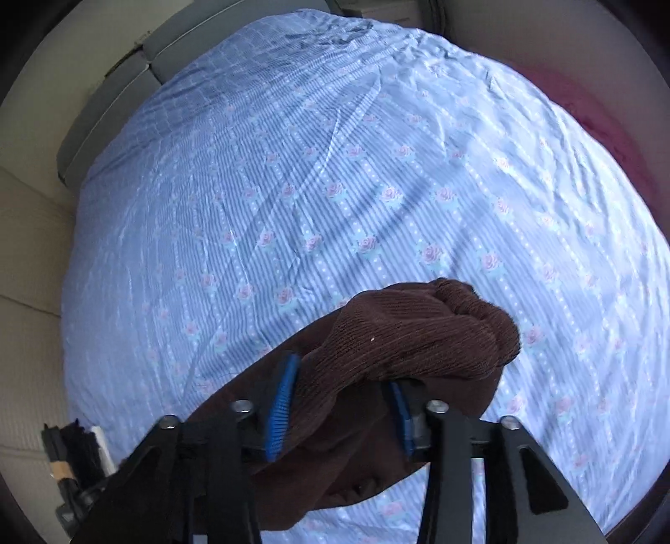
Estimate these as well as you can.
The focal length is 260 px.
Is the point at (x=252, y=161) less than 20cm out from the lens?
No.
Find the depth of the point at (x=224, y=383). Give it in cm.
The distance from the camera to the point at (x=224, y=383) is 27.9cm.
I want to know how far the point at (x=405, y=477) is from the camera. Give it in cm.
From the look of it, the point at (x=405, y=477) is 18.3cm from the camera.
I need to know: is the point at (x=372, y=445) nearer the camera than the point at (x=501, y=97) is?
Yes.
